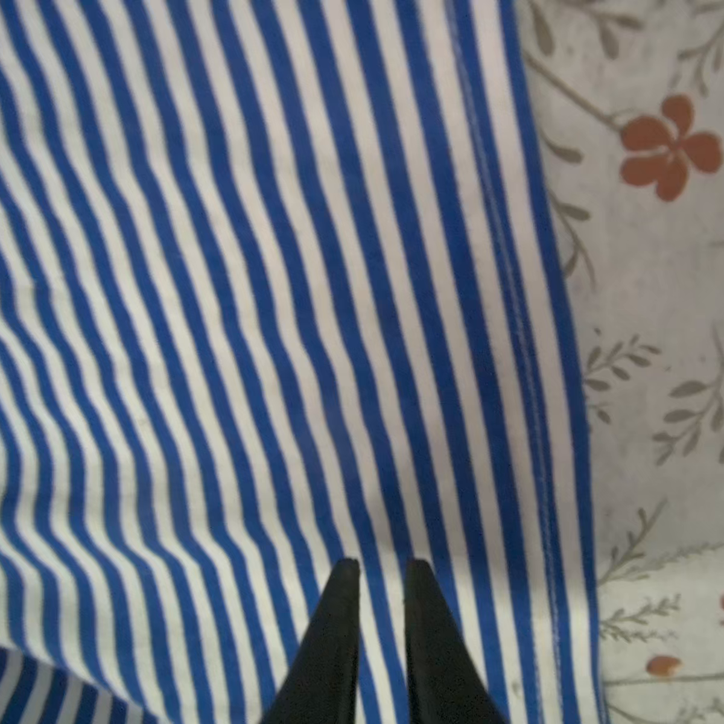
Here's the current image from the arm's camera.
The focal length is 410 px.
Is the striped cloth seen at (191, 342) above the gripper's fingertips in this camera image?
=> Yes
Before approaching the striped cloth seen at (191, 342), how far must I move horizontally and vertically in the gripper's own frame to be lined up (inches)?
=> Left by 1.9 in / up by 1.8 in
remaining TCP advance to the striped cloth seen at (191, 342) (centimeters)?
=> 3.0 cm
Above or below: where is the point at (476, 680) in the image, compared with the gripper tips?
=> Below
